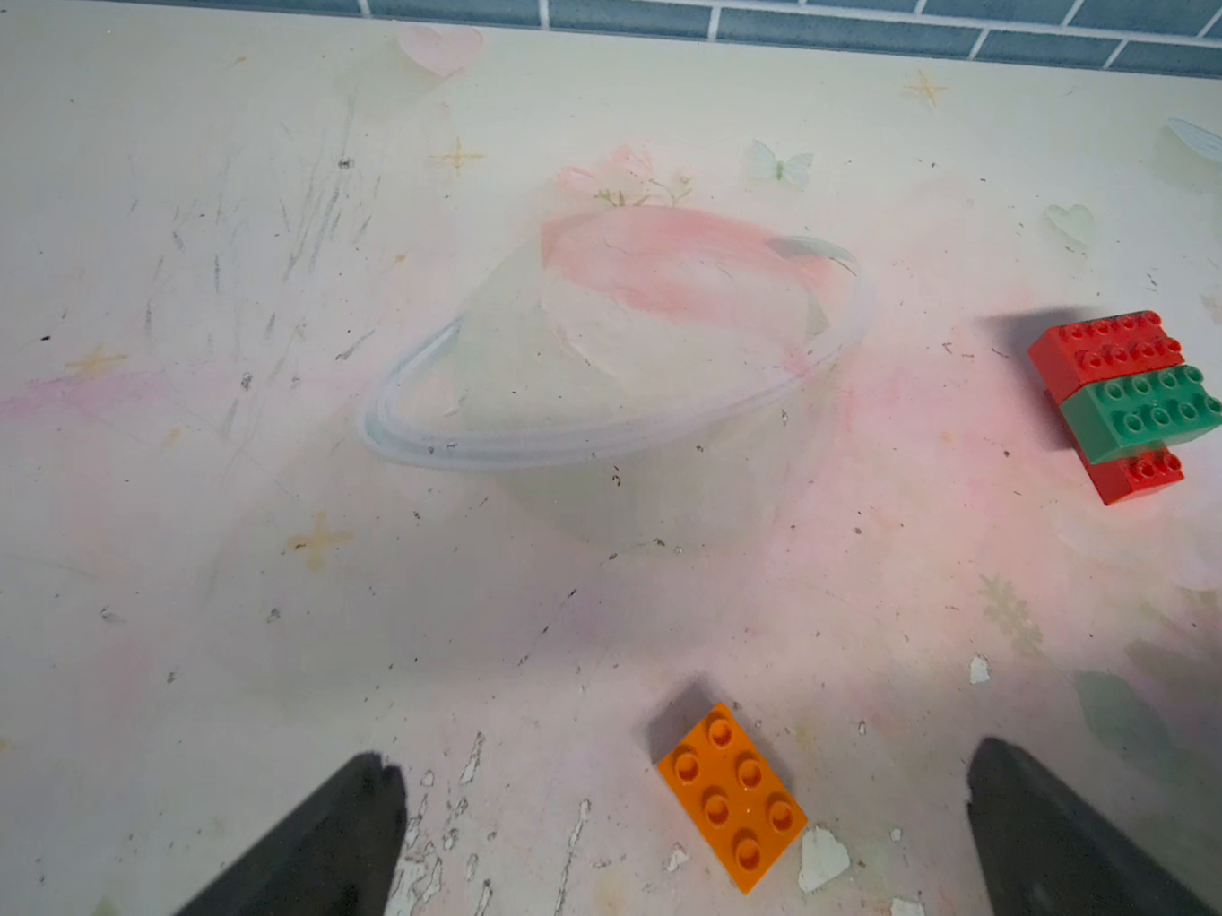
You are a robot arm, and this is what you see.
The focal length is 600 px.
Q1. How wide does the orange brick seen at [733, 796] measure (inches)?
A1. 1.2

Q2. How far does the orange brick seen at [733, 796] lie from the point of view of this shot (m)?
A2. 0.211

